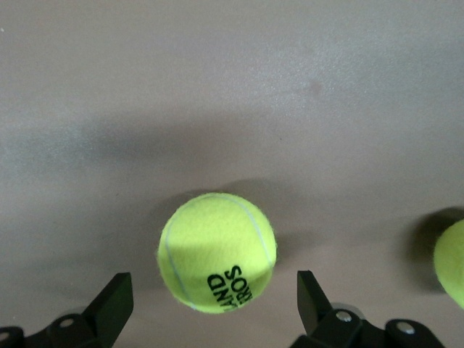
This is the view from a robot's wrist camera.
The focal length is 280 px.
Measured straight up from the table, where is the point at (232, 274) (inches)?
2.4 inches
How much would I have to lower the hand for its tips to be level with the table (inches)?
1.3 inches
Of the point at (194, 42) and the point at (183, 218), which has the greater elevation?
the point at (183, 218)
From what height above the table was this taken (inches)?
7.2 inches
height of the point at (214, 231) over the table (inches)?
2.2 inches
